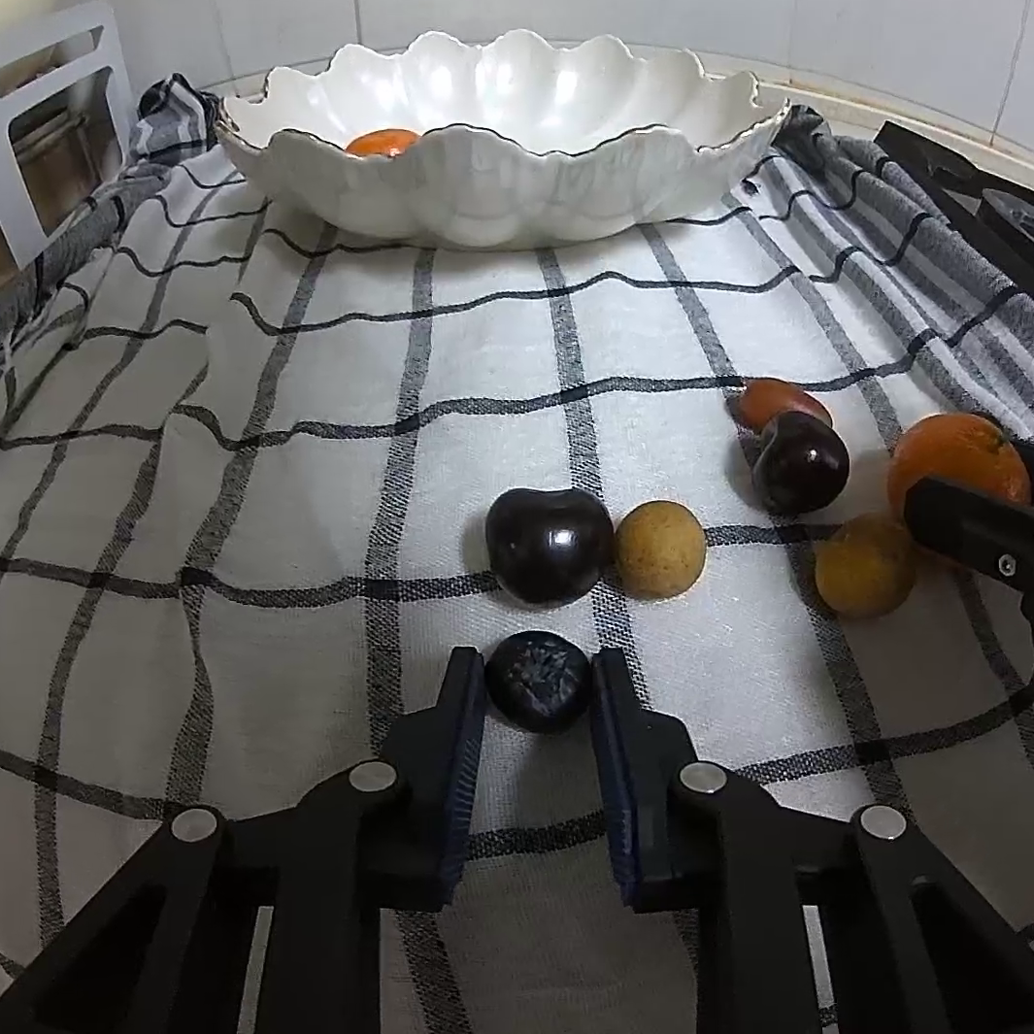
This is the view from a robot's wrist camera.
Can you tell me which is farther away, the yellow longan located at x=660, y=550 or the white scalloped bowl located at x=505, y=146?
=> The white scalloped bowl is deeper.
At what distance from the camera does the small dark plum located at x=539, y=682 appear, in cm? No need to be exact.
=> It's about 12 cm away.
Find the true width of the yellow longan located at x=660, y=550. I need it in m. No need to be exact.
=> Around 0.02 m across.
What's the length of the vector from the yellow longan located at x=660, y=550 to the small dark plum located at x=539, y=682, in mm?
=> My estimate is 40 mm.
